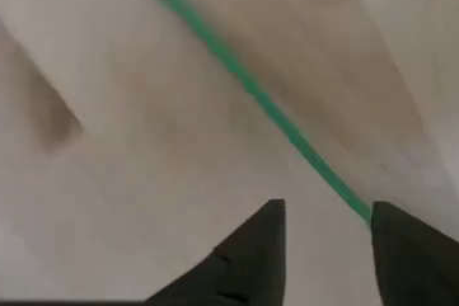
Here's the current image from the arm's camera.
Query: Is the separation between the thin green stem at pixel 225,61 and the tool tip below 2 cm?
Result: No.
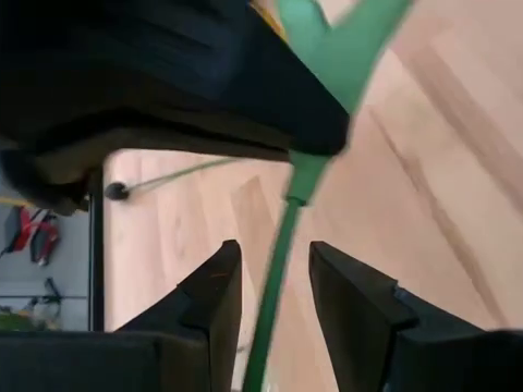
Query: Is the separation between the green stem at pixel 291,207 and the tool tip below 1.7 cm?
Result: No.
